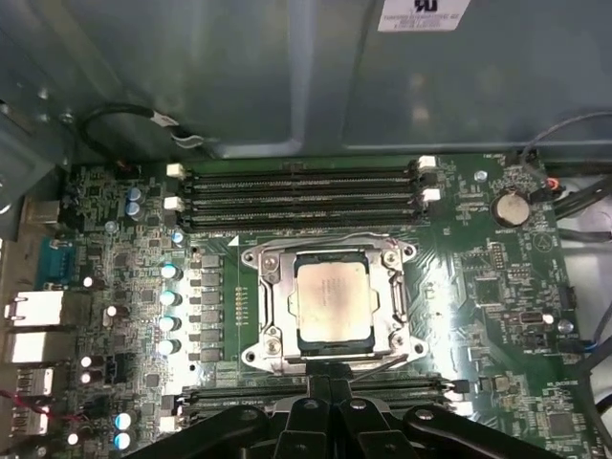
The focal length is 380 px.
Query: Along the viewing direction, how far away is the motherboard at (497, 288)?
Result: roughly 224 mm
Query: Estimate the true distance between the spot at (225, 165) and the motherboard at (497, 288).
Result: roughly 182 mm
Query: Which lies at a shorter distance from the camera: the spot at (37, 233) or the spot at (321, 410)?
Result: the spot at (321, 410)
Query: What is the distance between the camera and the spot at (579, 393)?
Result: roughly 210 mm
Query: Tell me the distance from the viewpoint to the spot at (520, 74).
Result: roughly 172 mm
